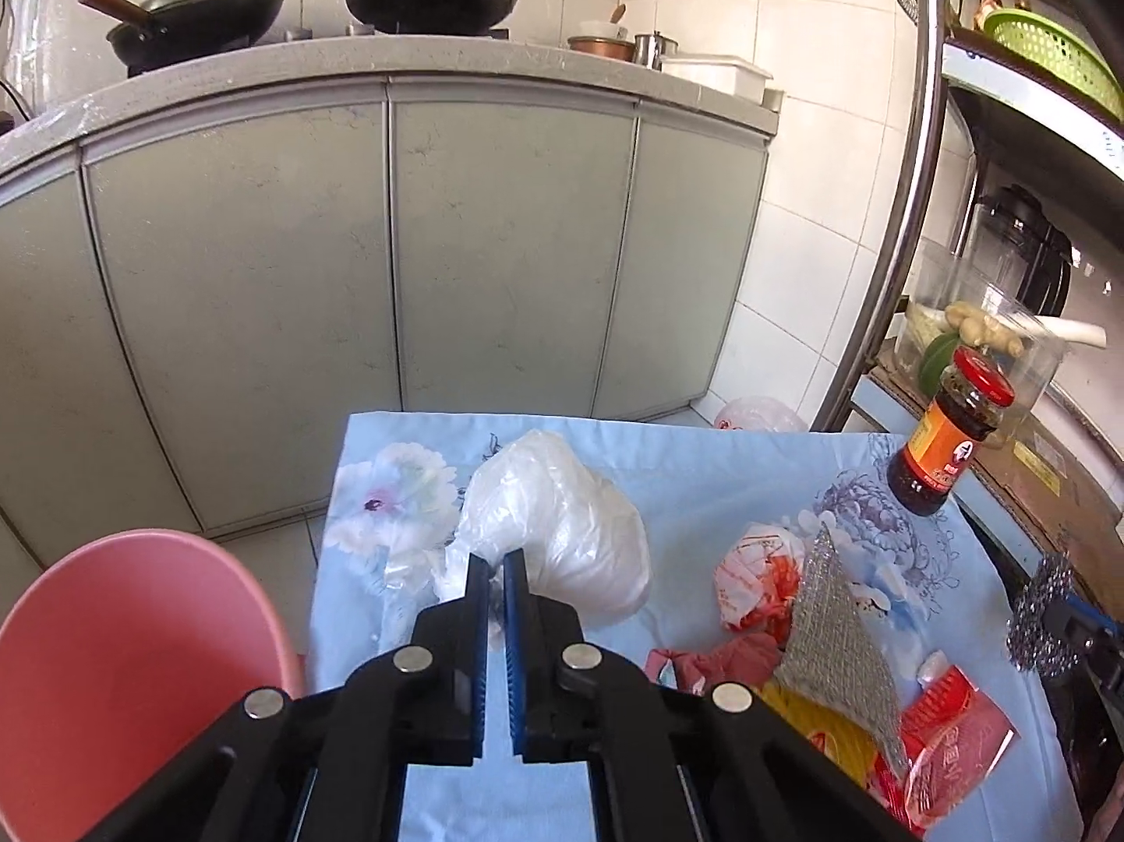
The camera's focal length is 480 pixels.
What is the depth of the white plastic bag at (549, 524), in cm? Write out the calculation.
Actual size ≈ 5.4 cm
Edge pixels: (463, 506), (647, 545)
Apparent size = √((647 − 463)² + (545 − 506)²) = 188 px
Distance = focal length × actual size ÷ apparent size = 480 × 5.4 ÷ 188 = 13.8 cm
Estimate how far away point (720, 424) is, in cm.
94.2
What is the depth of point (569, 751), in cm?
6.6
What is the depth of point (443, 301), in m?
0.693
